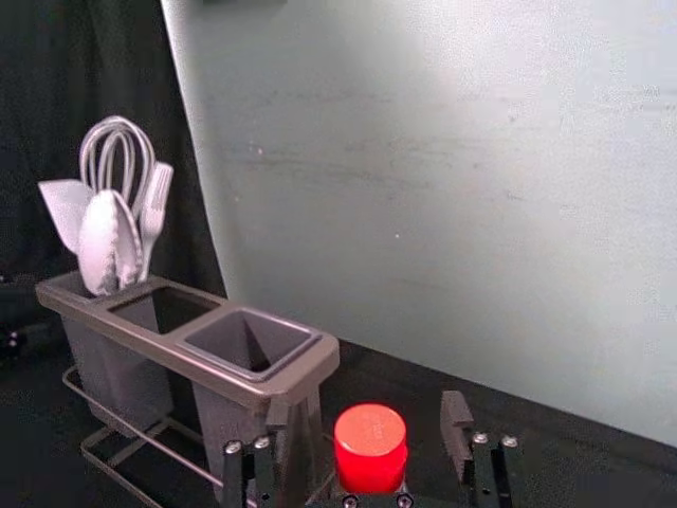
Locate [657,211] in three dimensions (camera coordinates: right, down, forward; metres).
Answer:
(0.422, -0.058, 0.545)

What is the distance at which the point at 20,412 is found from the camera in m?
0.408

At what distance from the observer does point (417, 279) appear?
2.574 ft

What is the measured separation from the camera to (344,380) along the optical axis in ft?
1.460

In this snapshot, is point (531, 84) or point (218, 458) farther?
point (531, 84)

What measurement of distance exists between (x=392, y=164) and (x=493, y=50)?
0.230 metres

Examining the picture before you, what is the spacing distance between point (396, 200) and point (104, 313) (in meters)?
0.564

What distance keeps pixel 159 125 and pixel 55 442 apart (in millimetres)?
669

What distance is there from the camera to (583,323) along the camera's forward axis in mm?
648

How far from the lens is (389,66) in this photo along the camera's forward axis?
26.15 inches

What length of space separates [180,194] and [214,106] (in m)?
0.205

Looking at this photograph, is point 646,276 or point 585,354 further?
point 585,354

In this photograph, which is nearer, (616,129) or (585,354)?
(616,129)

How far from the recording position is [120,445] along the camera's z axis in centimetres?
36.8

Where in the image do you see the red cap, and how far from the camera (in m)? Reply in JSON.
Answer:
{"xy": [371, 450], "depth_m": 0.158}

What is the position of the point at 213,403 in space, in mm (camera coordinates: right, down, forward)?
(-68, 82, 227)

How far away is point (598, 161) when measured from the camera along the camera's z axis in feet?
1.837

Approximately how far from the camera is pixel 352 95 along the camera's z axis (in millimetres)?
716
